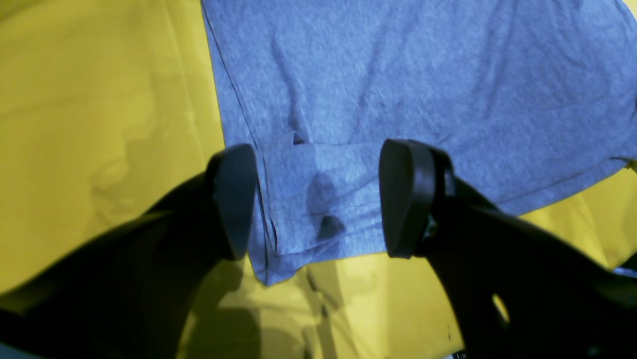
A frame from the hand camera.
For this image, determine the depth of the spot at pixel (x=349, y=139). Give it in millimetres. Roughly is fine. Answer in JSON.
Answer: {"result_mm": 242}
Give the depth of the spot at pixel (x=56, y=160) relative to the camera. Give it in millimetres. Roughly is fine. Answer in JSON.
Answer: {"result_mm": 198}
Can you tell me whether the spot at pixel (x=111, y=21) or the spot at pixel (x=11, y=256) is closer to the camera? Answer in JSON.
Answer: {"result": "spot at pixel (x=11, y=256)"}
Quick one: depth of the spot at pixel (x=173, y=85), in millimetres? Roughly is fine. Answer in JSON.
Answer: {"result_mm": 227}
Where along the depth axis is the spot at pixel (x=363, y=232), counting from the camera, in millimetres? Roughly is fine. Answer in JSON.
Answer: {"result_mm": 221}
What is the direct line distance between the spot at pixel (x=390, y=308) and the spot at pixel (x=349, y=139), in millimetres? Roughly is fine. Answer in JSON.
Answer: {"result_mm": 144}
